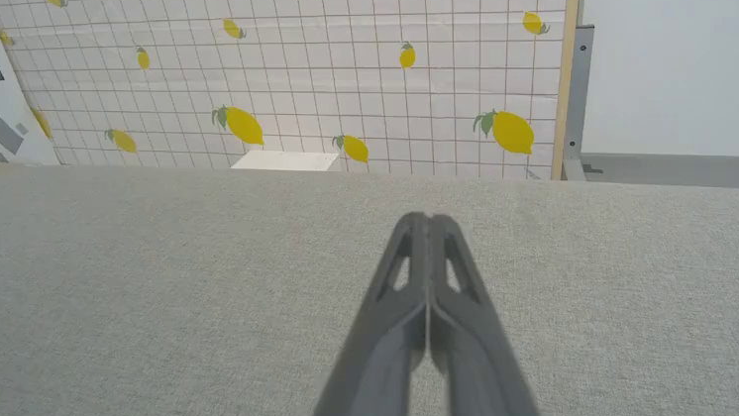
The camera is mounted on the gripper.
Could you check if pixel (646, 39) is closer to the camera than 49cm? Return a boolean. False
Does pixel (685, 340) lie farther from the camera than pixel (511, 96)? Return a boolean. False
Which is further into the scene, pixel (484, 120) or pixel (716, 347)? Pixel (484, 120)
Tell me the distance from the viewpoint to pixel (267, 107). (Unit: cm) Around 108cm
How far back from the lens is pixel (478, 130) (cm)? Around 96cm
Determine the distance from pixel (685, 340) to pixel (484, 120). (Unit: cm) Around 72cm
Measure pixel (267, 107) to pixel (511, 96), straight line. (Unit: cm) Around 52cm
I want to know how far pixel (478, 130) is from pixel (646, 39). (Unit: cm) Around 40cm
